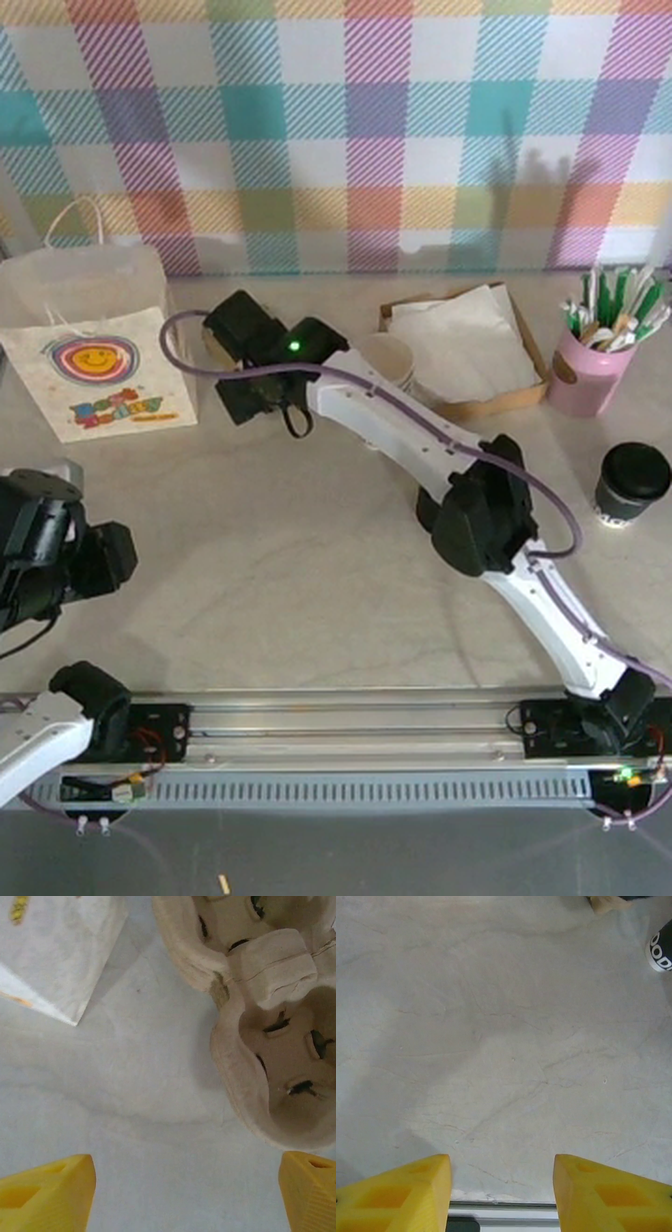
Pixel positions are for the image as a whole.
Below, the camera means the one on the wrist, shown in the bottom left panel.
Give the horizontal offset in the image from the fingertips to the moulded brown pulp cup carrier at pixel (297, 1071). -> right: 8.1 cm
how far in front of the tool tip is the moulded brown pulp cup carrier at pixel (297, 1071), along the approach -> 10.8 cm
